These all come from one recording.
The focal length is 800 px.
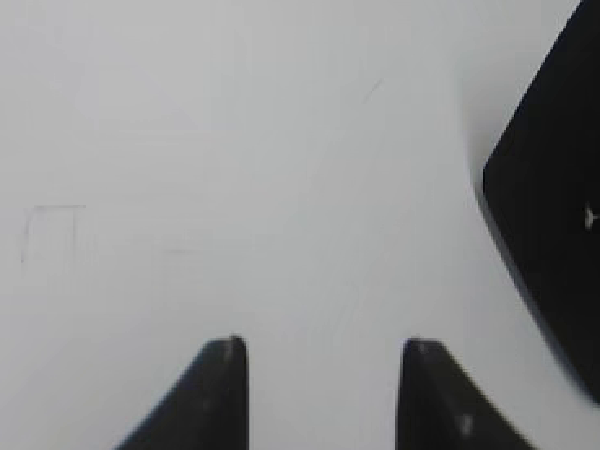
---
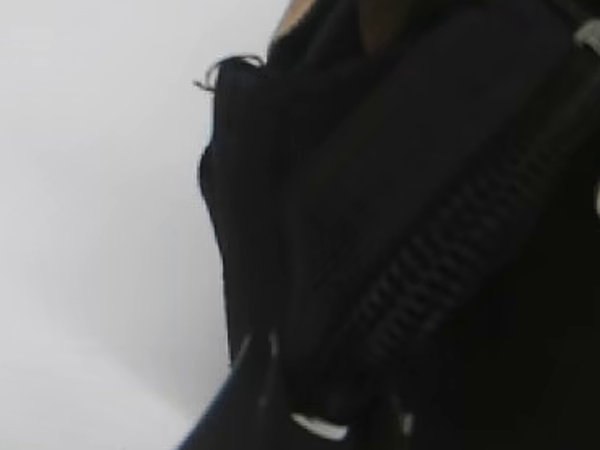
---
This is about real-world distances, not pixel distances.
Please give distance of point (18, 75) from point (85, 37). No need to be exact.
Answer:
4 cm.
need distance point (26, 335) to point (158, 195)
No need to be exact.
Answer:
8 cm.
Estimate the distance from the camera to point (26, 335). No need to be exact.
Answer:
31 cm.
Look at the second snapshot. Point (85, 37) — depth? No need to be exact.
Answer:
38 cm.
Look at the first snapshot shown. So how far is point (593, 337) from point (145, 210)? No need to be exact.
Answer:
23 cm.
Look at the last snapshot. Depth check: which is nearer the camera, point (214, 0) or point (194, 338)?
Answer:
Point (194, 338).
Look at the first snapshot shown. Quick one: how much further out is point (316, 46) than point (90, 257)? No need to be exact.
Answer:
12 cm.
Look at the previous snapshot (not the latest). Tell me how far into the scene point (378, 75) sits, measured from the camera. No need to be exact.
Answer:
50 cm.
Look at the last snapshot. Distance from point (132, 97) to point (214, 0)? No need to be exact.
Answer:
6 cm.
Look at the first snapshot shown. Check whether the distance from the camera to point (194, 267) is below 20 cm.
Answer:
No.
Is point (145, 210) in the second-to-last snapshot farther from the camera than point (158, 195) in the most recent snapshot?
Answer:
Yes.
